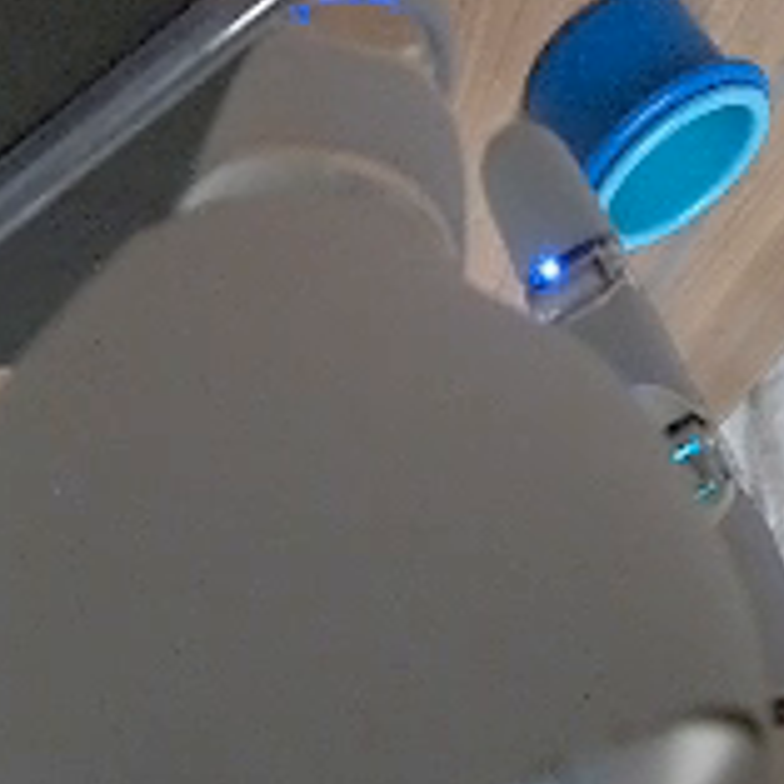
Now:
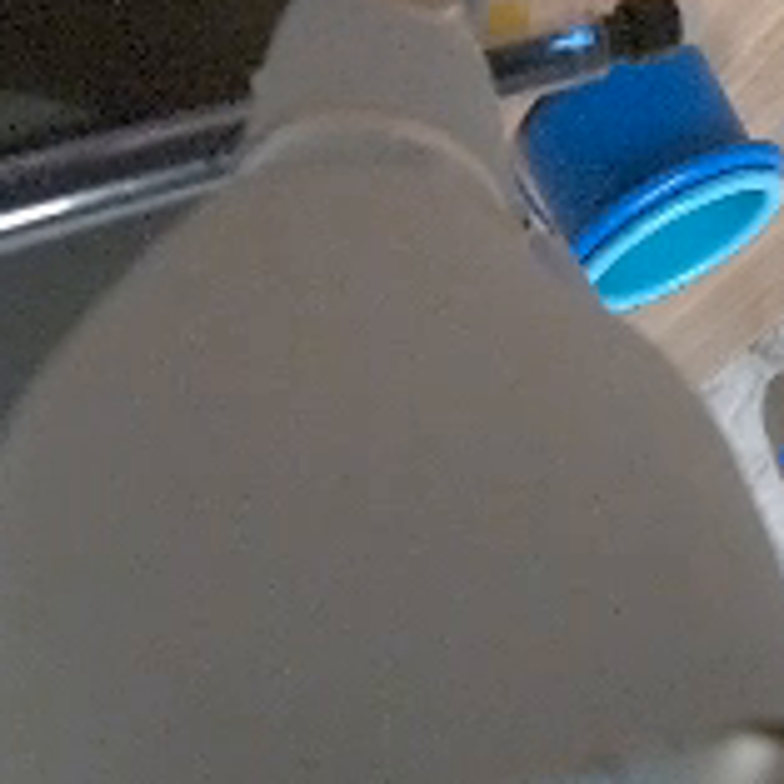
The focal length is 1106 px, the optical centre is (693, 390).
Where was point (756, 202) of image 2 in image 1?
[744, 119]
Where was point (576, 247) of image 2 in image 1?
[583, 180]
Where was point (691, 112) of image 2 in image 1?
[672, 36]
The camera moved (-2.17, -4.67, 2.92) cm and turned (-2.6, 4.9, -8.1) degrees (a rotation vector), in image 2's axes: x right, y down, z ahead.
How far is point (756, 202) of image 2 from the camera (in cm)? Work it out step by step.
In image 1: (744, 119)
Lens distortion: small, but non-square pixels can throw off triangulation
Estimated depth ~ 35.3 cm
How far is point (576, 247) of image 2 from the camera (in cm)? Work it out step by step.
In image 1: (583, 180)
Lens distortion: small, but non-square pixels can throw off triangulation
Estimated depth ~ 32.1 cm
